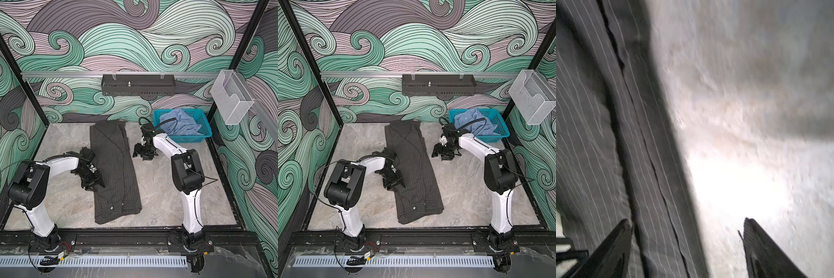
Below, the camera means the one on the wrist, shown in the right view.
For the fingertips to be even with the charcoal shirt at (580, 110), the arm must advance 103 mm.
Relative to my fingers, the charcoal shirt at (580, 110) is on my left.
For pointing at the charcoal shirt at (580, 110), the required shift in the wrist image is up.
